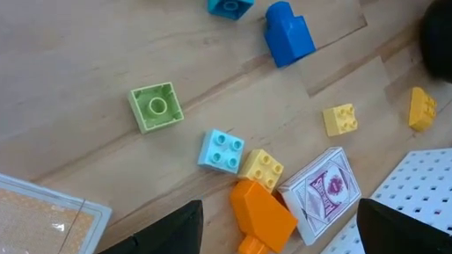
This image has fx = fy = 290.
Moving the gripper left: does that take it away from the blue block at (287, 35)? Write 1 for yes and 0 for no.
1
Assuming the yellow block at (260, 170) stays put, should the blue block at (287, 35) be carried down or up in the picture to reach it?
down
Would the fingertips undershoot the level of the orange block at (266, 221) were the gripper moved 20 centimeters forward along its axis? Write 1 for yes and 0 for no.
0
Work out the camera-relative left/right, up/down and forward/back move that takes the orange block at (266, 221) to the spot where the blue block at (287, 35) is. [centimetres]
right by 2.1 / up by 17.5 / forward by 2.2
